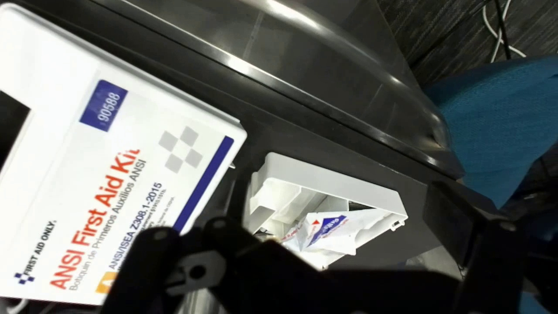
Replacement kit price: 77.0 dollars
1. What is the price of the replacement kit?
77.0 dollars
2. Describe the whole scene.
A white case labelled as an ANSI first aid kit lies on the left of a dark surface, and an open white plastic container holding a white packet with a blue and red label is near the middle. A shiny dark metallic object runs along the top, and something blue is on the right. Dark parts of a gripper are visible along the bottom.
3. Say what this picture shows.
A white first aid kit and a small open white plastic container with a packet in it sit on a dark surface, with dark gripper parts at the bottom edge.
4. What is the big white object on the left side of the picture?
It is a white first aid kit case with red and blue printing on it.
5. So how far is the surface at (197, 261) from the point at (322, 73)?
32 centimeters.
